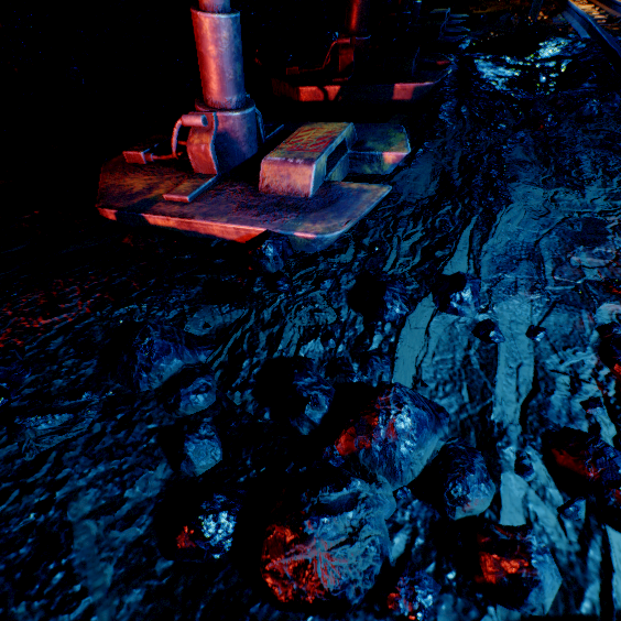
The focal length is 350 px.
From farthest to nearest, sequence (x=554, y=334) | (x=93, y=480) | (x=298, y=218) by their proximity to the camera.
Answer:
(x=298, y=218) → (x=554, y=334) → (x=93, y=480)

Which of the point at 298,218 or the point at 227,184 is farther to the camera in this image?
the point at 227,184

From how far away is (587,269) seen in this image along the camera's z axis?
5.22ft

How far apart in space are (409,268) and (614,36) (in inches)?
264

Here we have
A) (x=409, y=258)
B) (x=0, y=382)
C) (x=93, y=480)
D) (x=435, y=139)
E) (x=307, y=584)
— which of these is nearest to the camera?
(x=307, y=584)

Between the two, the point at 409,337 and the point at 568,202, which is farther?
the point at 568,202

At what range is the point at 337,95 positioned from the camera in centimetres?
399

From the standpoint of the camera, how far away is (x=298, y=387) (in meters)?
1.13

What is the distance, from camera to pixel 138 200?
2.21 m

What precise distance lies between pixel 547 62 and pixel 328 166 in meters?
4.62

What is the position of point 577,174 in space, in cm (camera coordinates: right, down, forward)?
(175, -89, 226)

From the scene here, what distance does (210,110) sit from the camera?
7.25 feet

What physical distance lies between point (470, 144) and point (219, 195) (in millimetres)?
2017

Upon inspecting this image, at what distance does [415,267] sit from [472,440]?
85 cm

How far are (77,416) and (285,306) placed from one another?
82 centimetres

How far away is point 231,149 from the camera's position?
7.76ft

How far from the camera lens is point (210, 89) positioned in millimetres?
2179

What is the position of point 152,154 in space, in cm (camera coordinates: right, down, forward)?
(-115, -114, 265)

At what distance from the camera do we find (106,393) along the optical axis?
1209mm

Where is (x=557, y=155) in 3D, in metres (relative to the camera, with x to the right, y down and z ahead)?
(1.78, -1.11, 2.49)

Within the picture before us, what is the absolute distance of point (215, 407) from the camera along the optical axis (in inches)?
47.7

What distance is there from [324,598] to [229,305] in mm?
1114

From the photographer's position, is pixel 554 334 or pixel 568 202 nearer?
pixel 554 334
